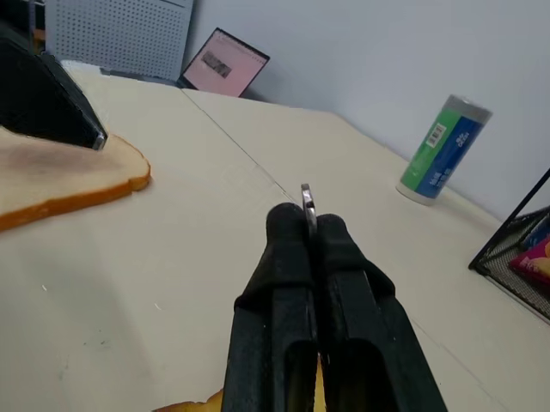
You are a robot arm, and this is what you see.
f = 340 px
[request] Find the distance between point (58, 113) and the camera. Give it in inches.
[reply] 5.1 inches.
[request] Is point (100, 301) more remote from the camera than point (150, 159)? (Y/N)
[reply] N.
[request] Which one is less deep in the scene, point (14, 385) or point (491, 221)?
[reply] Point (14, 385).
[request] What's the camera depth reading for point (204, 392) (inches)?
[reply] 6.2 inches.
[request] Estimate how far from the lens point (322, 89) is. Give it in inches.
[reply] 33.1 inches.
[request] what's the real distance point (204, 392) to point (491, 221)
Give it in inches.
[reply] 21.7 inches.
